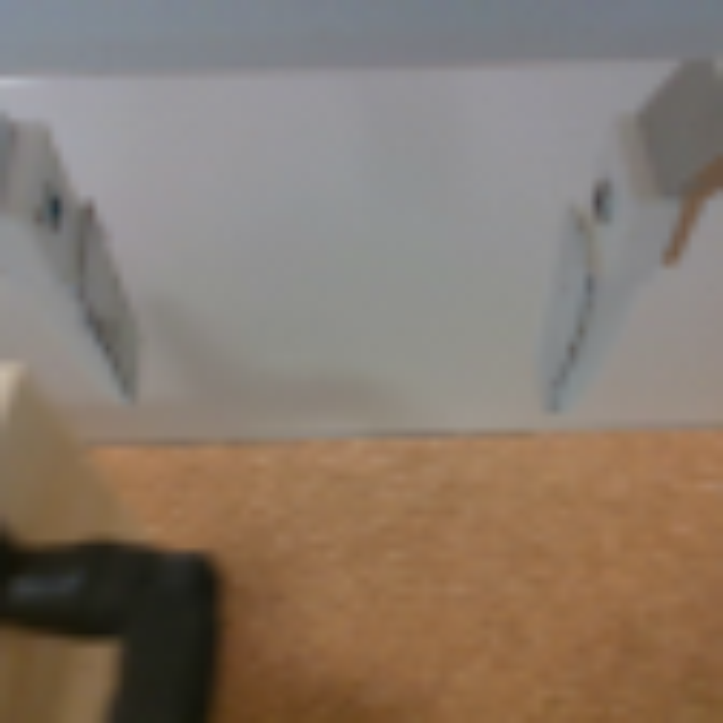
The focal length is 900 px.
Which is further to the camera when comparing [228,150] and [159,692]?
[228,150]

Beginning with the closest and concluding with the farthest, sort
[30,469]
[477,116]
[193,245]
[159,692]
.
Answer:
[159,692] < [30,469] < [477,116] < [193,245]

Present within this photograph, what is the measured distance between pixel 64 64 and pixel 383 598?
10.14 inches

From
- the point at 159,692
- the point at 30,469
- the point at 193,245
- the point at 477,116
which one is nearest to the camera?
the point at 159,692

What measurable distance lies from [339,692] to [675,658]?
139 mm

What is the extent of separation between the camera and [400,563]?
1.364 ft

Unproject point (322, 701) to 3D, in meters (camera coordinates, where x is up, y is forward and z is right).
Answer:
(-0.143, 0.383, -0.020)

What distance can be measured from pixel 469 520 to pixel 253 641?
0.112m

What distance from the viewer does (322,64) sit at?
1.065ft

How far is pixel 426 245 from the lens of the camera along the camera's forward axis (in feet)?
1.209

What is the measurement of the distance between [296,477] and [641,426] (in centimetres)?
17.0

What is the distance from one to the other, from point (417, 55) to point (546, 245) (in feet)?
0.302

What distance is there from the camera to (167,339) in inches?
16.48

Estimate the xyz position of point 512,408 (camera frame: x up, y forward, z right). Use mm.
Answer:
(-22, 438, 69)

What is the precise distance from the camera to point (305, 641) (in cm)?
40.0

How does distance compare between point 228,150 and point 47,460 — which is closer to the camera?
point 47,460

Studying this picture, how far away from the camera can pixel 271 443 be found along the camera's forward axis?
0.466 metres

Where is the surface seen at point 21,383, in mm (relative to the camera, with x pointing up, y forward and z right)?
(-6, 282, -108)

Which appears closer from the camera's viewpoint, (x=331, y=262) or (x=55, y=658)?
(x=55, y=658)

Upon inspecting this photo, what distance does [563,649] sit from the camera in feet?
1.256

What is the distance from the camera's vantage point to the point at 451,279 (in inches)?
15.04

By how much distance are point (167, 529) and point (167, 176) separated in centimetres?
18.1

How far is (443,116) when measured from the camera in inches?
12.75
